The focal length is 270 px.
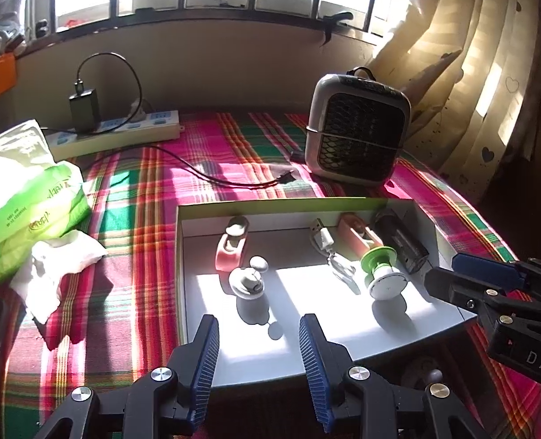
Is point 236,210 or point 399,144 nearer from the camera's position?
point 236,210

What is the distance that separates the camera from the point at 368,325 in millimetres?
187

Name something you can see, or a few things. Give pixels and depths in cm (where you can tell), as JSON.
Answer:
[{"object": "loose black cable", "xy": [244, 185]}, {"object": "white USB plug", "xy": [322, 237], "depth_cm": 23.5}, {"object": "green tissue pack", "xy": [18, 206]}, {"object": "black block", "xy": [400, 241], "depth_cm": 23.6}, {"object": "small grey fan heater", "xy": [357, 127], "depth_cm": 29.4}, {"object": "pink clip", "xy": [230, 245], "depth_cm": 20.7}]

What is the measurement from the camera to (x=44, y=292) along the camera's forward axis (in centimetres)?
15.7

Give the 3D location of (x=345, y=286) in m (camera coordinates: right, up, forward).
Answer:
(0.062, -0.054, 0.214)

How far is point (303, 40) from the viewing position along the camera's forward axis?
19.93 inches

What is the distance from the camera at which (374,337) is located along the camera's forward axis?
0.179 metres

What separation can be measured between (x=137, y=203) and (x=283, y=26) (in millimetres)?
480

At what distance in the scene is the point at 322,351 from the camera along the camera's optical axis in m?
0.087

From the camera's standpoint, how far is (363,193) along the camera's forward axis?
0.328m

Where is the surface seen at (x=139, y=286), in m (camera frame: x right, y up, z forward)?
(-0.101, -0.050, 0.189)

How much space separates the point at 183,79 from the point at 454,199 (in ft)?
1.825

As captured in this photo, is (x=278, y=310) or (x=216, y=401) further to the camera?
(x=278, y=310)

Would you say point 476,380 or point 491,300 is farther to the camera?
point 476,380

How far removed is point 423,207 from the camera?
338 millimetres

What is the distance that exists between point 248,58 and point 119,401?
59.9 centimetres

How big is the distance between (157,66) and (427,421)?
2.023 ft

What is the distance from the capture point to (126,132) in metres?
0.359
